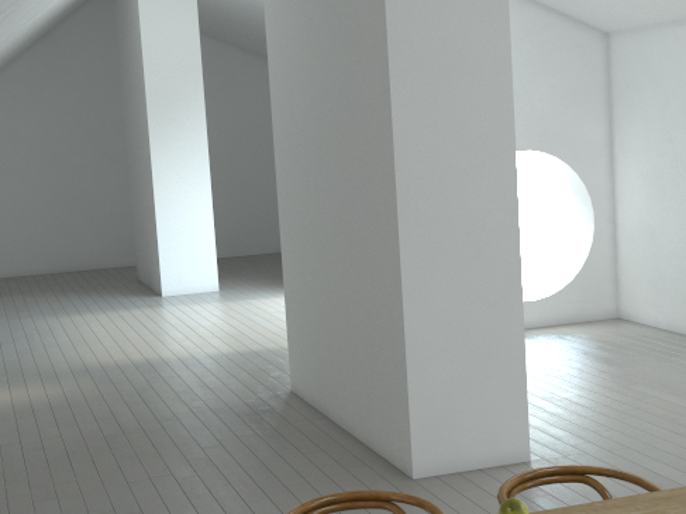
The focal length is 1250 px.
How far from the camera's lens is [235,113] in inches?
769

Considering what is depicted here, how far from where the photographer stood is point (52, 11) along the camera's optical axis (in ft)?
45.7

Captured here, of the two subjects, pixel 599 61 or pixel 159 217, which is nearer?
pixel 599 61

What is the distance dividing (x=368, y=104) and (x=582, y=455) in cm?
231

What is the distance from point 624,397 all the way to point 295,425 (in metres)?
2.22

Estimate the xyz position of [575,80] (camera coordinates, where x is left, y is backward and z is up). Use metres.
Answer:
(-2.10, -11.26, 1.59)

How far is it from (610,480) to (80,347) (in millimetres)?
6683

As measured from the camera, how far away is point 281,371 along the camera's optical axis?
33.1ft

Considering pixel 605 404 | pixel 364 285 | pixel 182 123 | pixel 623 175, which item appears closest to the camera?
pixel 364 285

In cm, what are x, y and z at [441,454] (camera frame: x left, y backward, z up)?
(-54, -681, -108)

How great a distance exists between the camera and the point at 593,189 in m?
11.4

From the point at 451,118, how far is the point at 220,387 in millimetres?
3707

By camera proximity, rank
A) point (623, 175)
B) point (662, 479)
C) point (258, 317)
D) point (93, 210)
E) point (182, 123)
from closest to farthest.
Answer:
point (662, 479), point (623, 175), point (258, 317), point (182, 123), point (93, 210)

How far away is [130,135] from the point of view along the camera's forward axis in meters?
16.7

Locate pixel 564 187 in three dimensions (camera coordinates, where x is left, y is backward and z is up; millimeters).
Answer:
(-4593, -25805, 1432)

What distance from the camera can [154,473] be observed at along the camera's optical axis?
23.8 ft

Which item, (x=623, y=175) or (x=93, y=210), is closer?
(x=623, y=175)

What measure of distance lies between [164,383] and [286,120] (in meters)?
2.50

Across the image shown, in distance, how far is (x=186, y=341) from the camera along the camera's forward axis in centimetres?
1184

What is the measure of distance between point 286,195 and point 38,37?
10214 millimetres

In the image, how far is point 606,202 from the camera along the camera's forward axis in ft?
37.6

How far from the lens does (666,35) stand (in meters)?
10.4

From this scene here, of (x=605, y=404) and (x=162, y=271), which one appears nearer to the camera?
(x=605, y=404)
